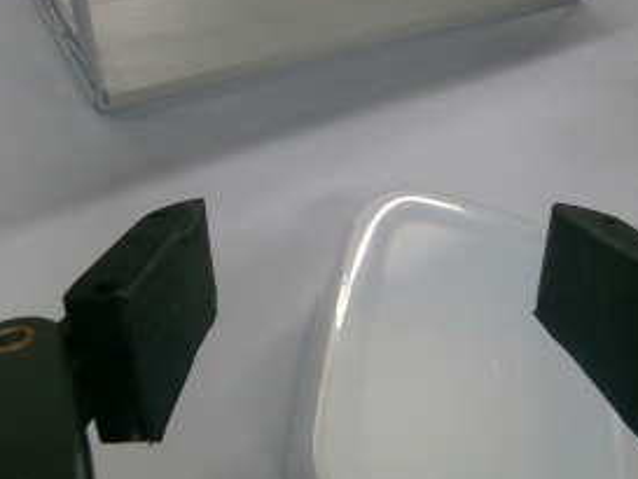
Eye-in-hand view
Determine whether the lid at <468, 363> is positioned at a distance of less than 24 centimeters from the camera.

Yes

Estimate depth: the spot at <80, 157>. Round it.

The camera is 24 centimeters from the spot at <80, 157>.

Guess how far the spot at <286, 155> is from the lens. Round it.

The depth is 27 centimeters.

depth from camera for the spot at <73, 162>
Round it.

24 centimeters or so.

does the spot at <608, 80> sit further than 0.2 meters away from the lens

Yes

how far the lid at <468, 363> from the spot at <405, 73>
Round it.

Best guess: 22 centimeters.

